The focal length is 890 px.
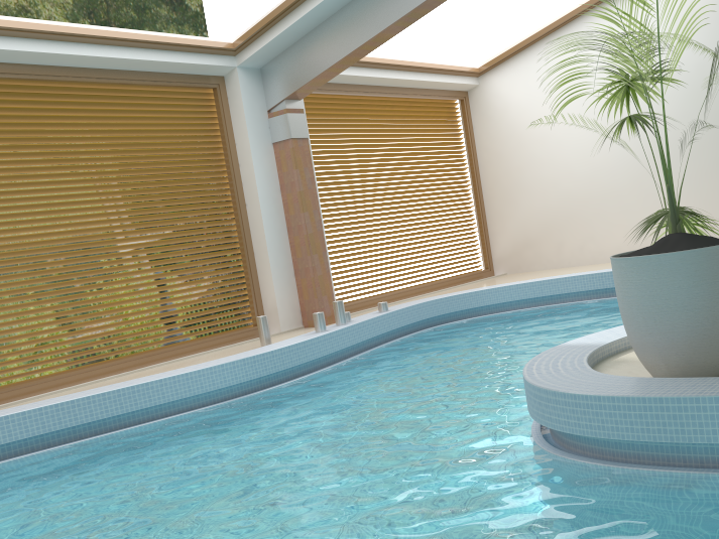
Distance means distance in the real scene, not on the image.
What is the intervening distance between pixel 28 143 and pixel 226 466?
483cm

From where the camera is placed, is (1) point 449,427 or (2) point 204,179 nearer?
(1) point 449,427

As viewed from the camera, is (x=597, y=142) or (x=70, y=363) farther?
(x=597, y=142)

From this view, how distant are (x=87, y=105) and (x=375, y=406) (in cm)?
483

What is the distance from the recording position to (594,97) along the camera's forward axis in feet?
43.4

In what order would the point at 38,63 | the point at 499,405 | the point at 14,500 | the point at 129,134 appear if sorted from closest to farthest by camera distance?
the point at 14,500
the point at 499,405
the point at 38,63
the point at 129,134

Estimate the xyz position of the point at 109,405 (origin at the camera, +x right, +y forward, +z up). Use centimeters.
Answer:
(-195, 695, -106)

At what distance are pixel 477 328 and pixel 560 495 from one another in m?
6.27

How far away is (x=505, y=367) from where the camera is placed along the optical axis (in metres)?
7.11

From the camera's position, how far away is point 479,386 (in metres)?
6.46

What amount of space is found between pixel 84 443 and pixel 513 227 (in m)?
9.06

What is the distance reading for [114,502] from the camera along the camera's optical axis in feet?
15.7

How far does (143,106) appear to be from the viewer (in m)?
9.73

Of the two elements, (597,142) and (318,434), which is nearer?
(318,434)

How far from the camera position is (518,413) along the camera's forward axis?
17.6ft

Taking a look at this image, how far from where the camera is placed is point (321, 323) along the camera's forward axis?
8897 mm

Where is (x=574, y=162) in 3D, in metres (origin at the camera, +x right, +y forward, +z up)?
(3.24, 13.53, 1.61)

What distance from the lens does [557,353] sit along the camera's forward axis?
5297mm

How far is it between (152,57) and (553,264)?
724 centimetres

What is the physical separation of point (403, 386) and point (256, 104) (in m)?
4.68

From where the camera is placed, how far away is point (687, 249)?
13.9 feet

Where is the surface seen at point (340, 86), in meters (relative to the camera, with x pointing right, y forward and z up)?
(-0.25, 11.97, 2.42)

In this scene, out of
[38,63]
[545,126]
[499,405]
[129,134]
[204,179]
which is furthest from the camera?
[545,126]
